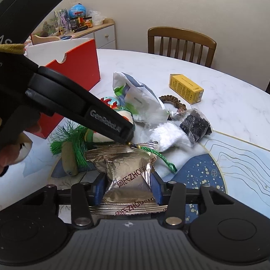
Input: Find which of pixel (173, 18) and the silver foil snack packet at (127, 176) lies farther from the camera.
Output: Pixel (173, 18).
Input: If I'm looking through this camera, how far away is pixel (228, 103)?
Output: 30.8 cm.
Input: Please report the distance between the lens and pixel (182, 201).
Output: 7.2 cm.
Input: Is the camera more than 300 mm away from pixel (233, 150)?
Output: No.
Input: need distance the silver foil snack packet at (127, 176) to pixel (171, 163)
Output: 8.6 cm.
